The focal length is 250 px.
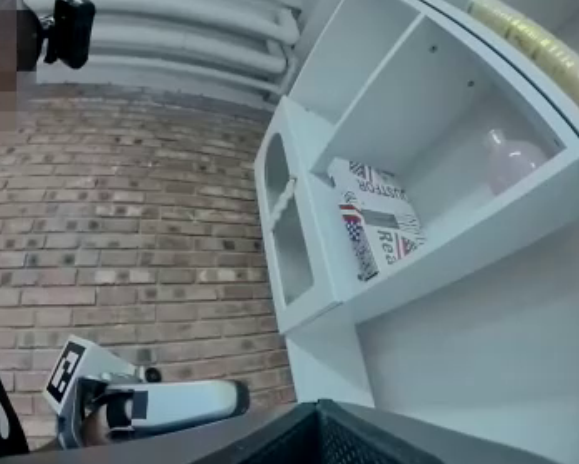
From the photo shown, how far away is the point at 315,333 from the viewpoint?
0.678 m

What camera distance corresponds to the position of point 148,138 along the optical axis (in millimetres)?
1004

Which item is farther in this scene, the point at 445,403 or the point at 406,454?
the point at 445,403

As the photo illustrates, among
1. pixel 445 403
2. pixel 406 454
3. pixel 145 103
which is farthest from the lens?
pixel 145 103

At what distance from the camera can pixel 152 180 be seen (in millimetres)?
902

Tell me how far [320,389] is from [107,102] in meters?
1.478

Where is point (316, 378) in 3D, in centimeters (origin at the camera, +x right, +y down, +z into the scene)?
(7.0, 39.5, 60.3)

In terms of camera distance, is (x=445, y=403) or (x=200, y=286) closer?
(x=445, y=403)

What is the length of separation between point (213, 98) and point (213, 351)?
128.1 centimetres

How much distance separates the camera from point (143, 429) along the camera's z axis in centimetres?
12.2

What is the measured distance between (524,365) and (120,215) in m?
1.167

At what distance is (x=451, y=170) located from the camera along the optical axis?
49.6 cm

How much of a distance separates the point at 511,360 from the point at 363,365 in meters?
0.430

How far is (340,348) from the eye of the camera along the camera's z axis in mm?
681

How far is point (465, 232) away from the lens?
245 mm

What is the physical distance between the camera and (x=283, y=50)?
1.278 m

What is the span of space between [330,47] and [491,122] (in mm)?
449

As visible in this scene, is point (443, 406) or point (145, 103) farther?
point (145, 103)

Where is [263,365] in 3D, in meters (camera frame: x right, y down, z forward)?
(-0.086, 0.404, 0.701)

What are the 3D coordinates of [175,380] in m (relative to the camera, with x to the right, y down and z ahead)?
(-0.321, 0.389, 0.585)

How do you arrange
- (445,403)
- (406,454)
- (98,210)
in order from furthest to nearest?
(98,210) > (445,403) > (406,454)

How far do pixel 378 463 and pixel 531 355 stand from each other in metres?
0.541

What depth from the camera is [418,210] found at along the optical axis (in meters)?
0.569
